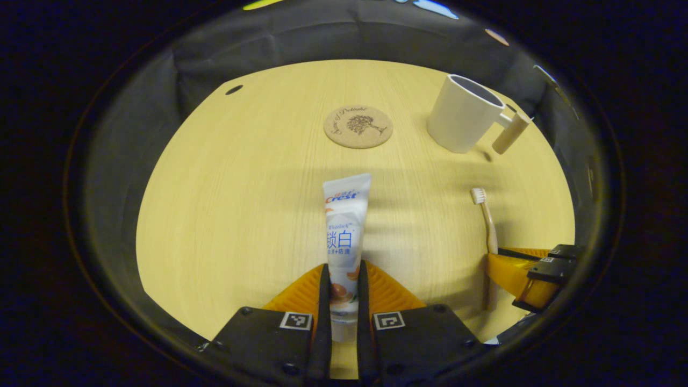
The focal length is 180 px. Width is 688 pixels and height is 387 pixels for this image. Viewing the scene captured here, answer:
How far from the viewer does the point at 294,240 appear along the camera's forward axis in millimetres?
169

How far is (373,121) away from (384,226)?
0.17 m

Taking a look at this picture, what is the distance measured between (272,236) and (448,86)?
0.929ft

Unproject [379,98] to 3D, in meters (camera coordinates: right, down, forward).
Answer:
(0.065, -0.205, 0.266)

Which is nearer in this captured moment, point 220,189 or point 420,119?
point 220,189

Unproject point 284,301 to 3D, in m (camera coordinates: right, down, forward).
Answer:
(-0.037, 0.075, 0.083)

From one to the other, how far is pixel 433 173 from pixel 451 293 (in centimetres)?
16.8

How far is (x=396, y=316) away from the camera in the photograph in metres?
0.06

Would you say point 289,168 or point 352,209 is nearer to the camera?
point 352,209

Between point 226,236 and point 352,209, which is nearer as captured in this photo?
point 352,209

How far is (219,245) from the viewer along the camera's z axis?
165 mm

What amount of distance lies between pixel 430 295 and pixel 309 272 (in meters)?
0.13

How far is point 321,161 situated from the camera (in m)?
0.21

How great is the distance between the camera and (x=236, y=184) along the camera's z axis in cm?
20.1

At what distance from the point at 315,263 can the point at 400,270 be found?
0.283 ft

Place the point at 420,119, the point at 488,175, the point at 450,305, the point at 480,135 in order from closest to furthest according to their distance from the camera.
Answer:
the point at 450,305 < the point at 480,135 < the point at 488,175 < the point at 420,119

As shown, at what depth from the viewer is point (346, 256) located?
11.8cm

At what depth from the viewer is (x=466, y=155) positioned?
0.672 ft

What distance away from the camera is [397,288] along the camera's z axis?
3.83 inches

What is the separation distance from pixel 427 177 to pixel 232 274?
27.3 cm

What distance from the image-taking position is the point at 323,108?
0.26 metres

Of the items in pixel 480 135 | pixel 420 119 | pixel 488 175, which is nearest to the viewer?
pixel 480 135

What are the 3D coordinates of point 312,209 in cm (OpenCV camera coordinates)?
(-3.5, 1.8, 18.3)
